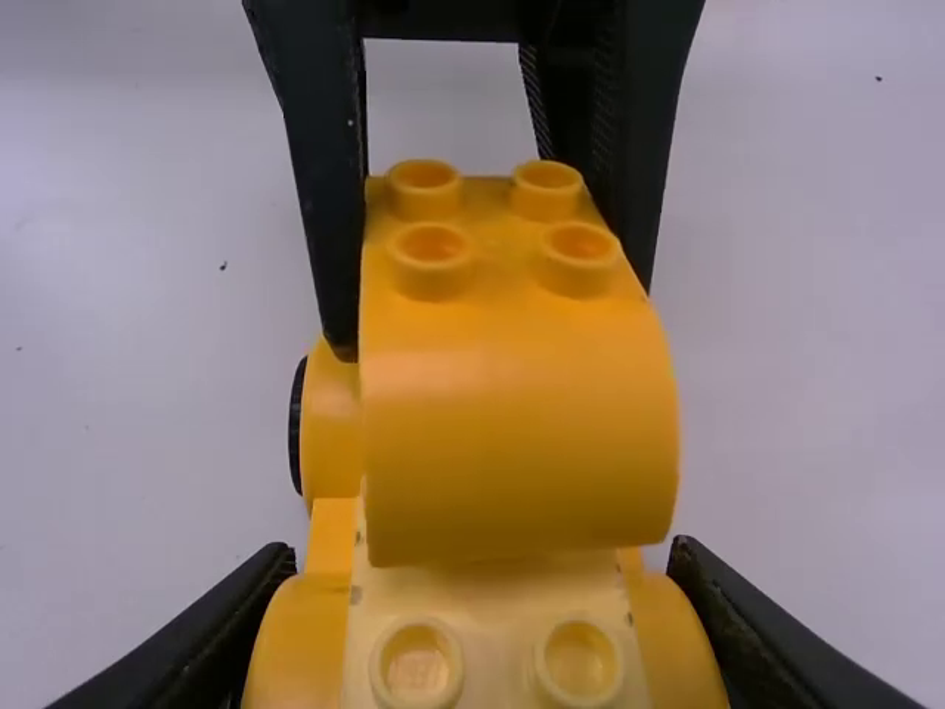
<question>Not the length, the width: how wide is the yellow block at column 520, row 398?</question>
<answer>0.032 metres</answer>
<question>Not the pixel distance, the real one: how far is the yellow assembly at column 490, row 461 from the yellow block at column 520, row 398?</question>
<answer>0.007 metres</answer>
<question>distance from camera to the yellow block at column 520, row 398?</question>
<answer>0.058 metres</answer>
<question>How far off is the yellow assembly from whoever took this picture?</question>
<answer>0.057 metres</answer>
